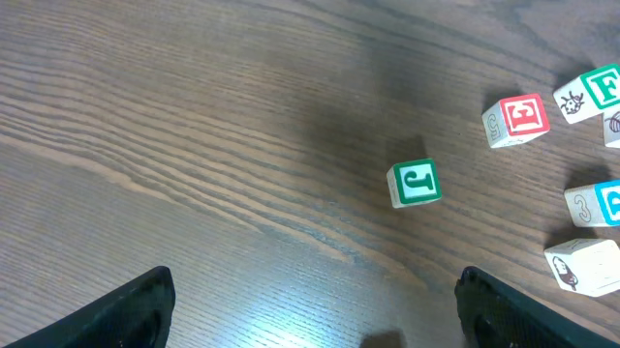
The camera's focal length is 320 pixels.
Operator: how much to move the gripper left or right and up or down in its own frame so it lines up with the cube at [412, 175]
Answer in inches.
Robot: Aligning the claw with the cube at [412, 175] in gripper coordinates takes 2.9 in right and 1.1 in down.
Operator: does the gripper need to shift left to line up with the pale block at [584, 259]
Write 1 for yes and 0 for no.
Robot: 0
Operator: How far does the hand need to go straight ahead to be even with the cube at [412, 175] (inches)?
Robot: Along the tool axis, the cube at [412, 175] sits beyond the tool tip by 5.2 in.
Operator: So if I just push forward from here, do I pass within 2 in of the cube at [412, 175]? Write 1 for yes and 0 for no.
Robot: 0
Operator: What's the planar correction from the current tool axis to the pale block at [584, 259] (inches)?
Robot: The in-plane displacement from the gripper axis to the pale block at [584, 259] amounts to 7.2 in right and 2.8 in down.
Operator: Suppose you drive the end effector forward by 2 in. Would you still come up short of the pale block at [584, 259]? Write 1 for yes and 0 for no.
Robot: 1
